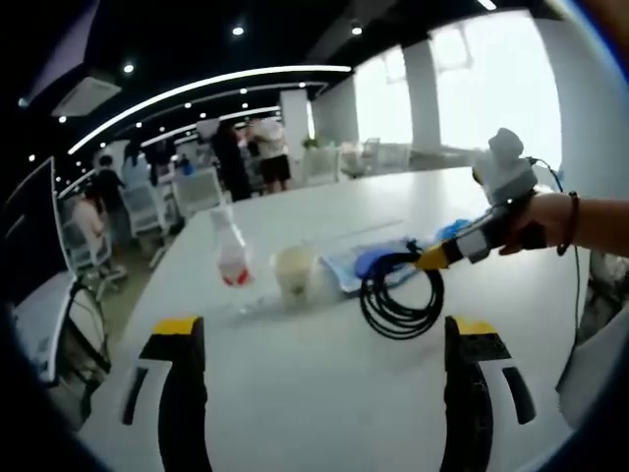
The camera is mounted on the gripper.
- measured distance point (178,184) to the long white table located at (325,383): 2.37 meters
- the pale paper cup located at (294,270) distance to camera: 0.30 meters
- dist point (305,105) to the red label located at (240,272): 5.81 meters
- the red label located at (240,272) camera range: 0.27 meters
